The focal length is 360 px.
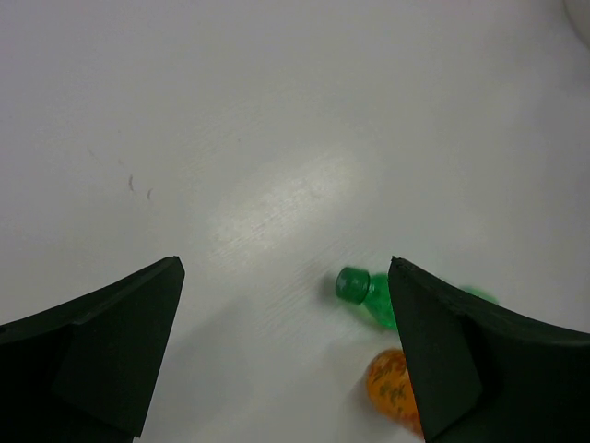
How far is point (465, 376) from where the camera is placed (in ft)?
0.270

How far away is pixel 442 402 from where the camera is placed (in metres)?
0.095

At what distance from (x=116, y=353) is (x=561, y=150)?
567mm

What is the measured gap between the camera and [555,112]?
485 mm

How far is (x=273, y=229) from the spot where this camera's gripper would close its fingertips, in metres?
0.181

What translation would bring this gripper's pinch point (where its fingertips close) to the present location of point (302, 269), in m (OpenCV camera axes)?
(0.011, 0.025, 0.183)

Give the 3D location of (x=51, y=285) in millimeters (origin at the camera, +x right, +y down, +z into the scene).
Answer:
(-184, 47, 266)

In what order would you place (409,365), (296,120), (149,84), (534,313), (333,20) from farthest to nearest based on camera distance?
1. (534,313)
2. (333,20)
3. (296,120)
4. (149,84)
5. (409,365)

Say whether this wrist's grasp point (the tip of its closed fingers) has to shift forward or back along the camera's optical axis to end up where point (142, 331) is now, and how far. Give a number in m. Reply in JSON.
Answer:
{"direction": "back", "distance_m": 0.036}

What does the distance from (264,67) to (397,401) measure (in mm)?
322

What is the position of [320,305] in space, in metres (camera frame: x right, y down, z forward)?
(0.020, 0.077, 0.332)

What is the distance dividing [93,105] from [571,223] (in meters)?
0.555

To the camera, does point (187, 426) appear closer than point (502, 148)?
Yes

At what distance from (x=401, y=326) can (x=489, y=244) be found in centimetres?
33.2

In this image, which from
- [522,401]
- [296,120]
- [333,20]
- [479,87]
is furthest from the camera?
[479,87]

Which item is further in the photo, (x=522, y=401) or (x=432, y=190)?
(x=432, y=190)

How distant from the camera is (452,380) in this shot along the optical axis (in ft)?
0.293

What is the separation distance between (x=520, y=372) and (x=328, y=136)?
32.1 centimetres

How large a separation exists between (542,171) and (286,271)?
367 mm

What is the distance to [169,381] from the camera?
28.2 centimetres

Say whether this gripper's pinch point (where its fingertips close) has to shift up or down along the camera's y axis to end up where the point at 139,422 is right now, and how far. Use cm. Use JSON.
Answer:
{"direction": "down", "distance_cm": 4.4}

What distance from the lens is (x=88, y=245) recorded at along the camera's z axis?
0.278 m

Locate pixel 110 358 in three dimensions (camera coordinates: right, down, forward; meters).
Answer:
(-0.050, 0.036, 0.095)

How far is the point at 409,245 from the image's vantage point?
37.4cm

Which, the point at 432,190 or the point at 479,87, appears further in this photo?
the point at 479,87

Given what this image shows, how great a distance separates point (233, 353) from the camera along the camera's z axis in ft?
0.987

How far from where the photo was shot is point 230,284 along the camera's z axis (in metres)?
0.309
